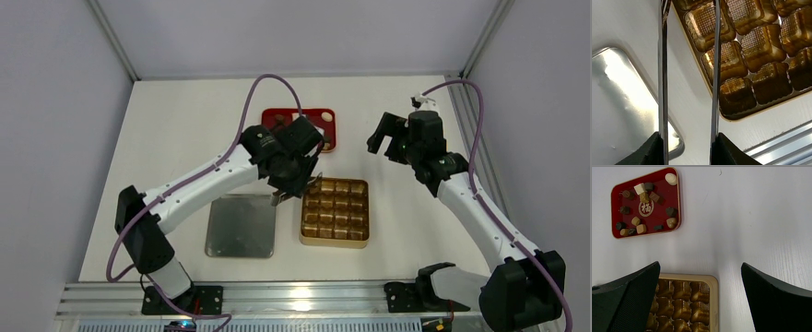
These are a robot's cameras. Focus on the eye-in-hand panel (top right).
1. Measured only along the gripper's pointing direction, how far away from the fingertips is the gold tray seen at 762,34? No need to be exact.
The fingertips would draw even with the gold tray seen at 762,34 after a forward move of 138mm.
2. how far left or right do the fingers have to go to be in line with the gold tray seen at 762,34
No need to be exact.
The lateral shift required before the jaws line up with the gold tray seen at 762,34 is 80mm to the right.
